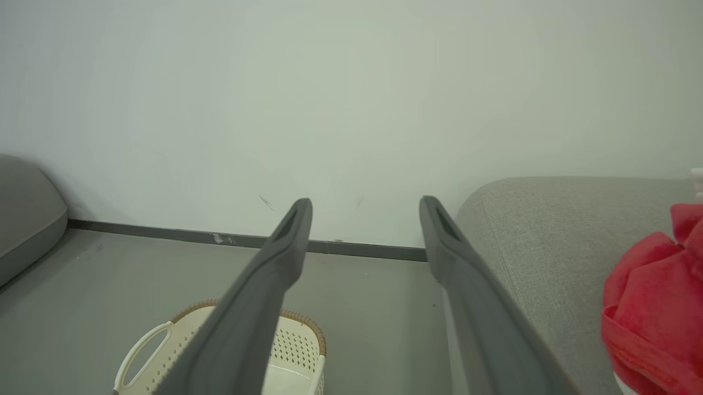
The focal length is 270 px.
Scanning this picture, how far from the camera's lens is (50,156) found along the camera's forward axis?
2.635 feet

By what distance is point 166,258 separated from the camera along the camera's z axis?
824 millimetres

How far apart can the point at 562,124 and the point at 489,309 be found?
0.553 metres

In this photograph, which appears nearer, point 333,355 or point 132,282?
point 333,355

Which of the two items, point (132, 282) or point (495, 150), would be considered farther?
point (132, 282)

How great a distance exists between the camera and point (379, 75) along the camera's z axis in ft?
1.614

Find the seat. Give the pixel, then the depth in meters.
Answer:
(544, 231), 0.309 meters

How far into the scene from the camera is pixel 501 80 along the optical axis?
45.5 cm

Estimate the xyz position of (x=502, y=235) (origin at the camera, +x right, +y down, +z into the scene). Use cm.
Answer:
(18.7, 4.9, 33.4)

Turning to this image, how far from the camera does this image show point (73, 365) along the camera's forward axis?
55.3cm

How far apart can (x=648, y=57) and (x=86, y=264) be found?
56.02 inches

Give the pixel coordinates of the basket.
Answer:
(291, 351)

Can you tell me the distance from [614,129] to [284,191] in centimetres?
68.1

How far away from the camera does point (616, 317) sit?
177 mm

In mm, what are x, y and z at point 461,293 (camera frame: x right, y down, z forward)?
(28, 25, 70)

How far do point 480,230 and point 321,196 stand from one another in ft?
1.310

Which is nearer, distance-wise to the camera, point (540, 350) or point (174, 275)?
point (540, 350)

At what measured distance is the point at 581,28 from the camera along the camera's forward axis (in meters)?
0.390

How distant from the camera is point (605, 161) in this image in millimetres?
490
